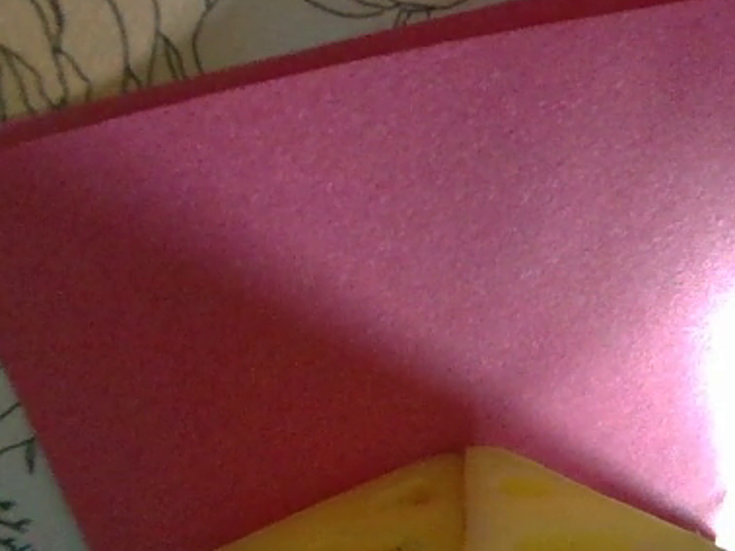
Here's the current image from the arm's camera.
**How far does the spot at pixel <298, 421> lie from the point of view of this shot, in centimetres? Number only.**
7

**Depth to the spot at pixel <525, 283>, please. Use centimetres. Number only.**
8

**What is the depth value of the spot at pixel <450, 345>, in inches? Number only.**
3

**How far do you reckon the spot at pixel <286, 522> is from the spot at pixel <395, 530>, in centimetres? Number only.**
1

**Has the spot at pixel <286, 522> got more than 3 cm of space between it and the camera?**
Yes.

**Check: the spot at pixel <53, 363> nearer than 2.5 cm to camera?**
No.

